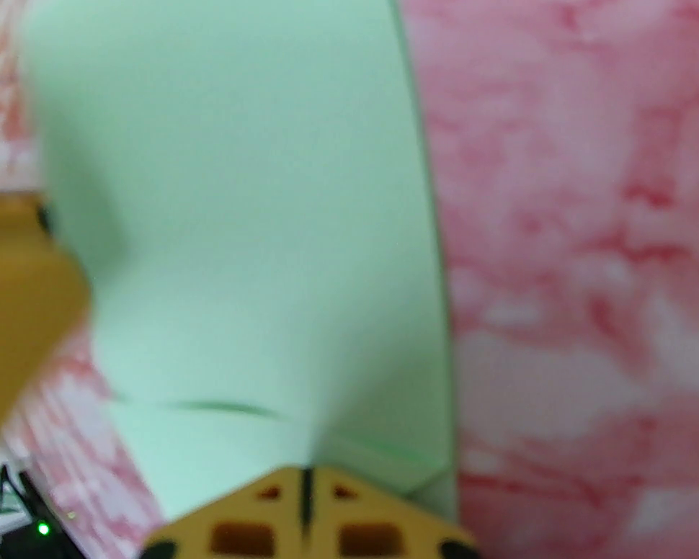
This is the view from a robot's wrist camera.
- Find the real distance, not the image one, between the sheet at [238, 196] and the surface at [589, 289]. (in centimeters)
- 6.4 cm
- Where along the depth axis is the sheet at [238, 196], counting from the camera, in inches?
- 3.5 in
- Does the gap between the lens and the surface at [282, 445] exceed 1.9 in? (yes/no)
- yes
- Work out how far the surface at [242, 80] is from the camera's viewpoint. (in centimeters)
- 8.2 cm
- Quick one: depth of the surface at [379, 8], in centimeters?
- 6.4 cm
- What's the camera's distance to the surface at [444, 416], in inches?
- 2.9 in
